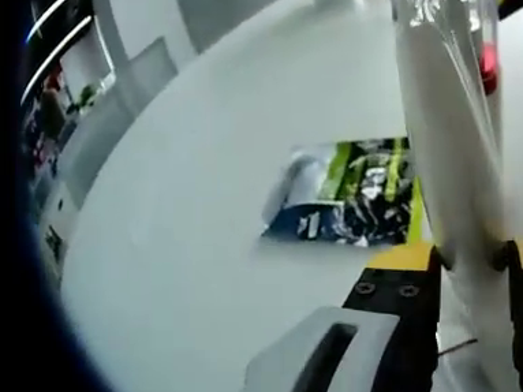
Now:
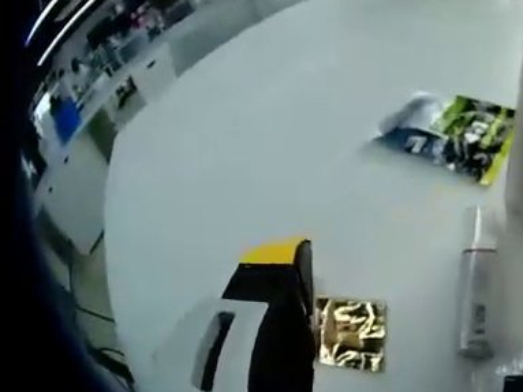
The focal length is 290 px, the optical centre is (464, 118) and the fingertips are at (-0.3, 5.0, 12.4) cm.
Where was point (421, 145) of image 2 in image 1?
[316, 225]
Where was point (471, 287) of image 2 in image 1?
out of view
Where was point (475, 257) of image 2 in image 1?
[449, 361]
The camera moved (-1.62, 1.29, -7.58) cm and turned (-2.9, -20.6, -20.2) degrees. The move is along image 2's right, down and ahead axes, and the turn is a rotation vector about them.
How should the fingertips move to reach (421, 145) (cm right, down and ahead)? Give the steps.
Match in image 1: (316, 225)
Lens distortion: too large to triangulate
Depth by eye ≈ 32.2 cm
Right of the camera = (x - centre x) × depth / focal length = (421 - 464) × 32.2 / 290 = -4.8 cm
Down from the camera = (y - centre y) × depth / focal length = (145 - 118) × 32.2 / 290 = 3.0 cm
From the fingertips = (right, down, depth) - fingertips = (-4.8, 3.0, 32.2) - (-0.3, 5.0, 12.4) = (-4.5, -2.0, 19.8) cm
Between the fingers? no
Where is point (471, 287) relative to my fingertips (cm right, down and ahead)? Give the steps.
Match in image 1: out of view, so can't triangulate
Depth by eye ≈ 17.9 cm
Right of the camera ≈ 0.5 cm
Down from the camera ≈ 11.9 cm
From the fingertips = (right, down, depth) - fingertips = (0.5, 11.9, 17.9) - (-0.3, 5.0, 12.4) = (0.8, 6.9, 5.5) cm
Between the fingers? no
